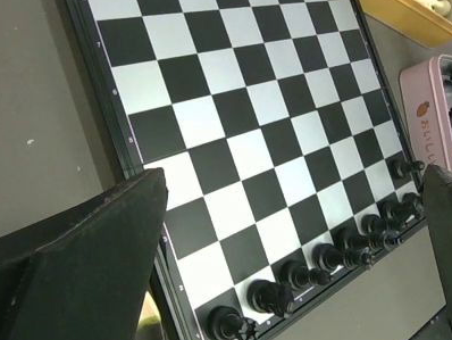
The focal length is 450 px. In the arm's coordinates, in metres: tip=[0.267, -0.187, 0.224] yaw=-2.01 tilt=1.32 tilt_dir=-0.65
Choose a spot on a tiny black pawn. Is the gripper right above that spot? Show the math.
Tiny black pawn: at (269, 297)
Where the gripper would land: (109, 236)
Error right in the picture: about 0.110 m
Error up in the picture: about -0.040 m
Picture right, in the arm's axes = (cos(yaw), sin(yaw)) = (cos(-2.01), sin(-2.01)) = (-0.425, -0.905)
Picture up, in the arm's axes = (-sin(yaw), cos(yaw)) = (0.905, -0.425)
Move = error right * picture right + error up * picture up = 0.110 * (-0.425, -0.905) + (-0.040) * (0.905, -0.425) = (-0.083, -0.083) m
New position = tip + move = (0.267, -0.187) + (-0.083, -0.083) = (0.184, -0.270) m
Distance to move = sqrt((-0.083)^2 + (-0.083)^2) = 0.117 m
Lined up (within 0.02 m)? 0.117 >= 0.02, so no
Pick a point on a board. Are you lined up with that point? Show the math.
Board: at (234, 66)
Where the gripper would land: (109, 236)
Error right in the picture: about 0.076 m
Error up in the picture: about 0.143 m
Picture right, in the arm's axes = (cos(yaw), sin(yaw)) = (cos(-2.01), sin(-2.01)) = (-0.425, -0.905)
Picture up, in the arm's axes = (-sin(yaw), cos(yaw)) = (0.905, -0.425)
Move = error right * picture right + error up * picture up = 0.076 * (-0.425, -0.905) + 0.143 * (0.905, -0.425) = (0.097, -0.130) m
New position = tip + move = (0.267, -0.187) + (0.097, -0.130) = (0.364, -0.317) m
Distance to move = sqrt(0.097^2 + (-0.130)^2) = 0.162 m
Lined up (within 0.02 m)? 0.162 >= 0.02, so no
